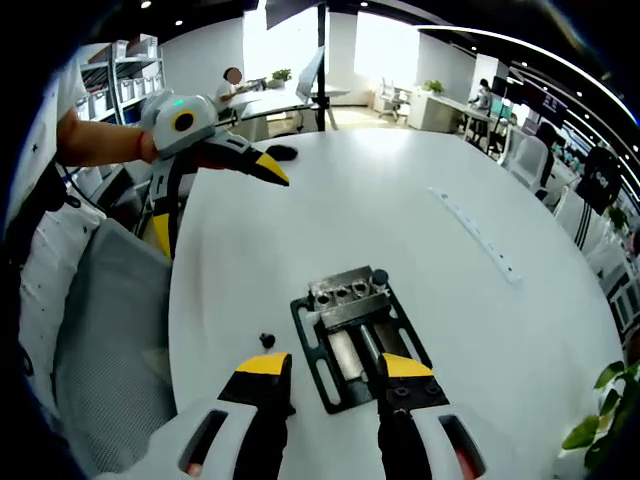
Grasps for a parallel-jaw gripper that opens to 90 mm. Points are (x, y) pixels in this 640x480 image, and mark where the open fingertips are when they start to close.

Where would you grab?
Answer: [[255, 350], [279, 330]]

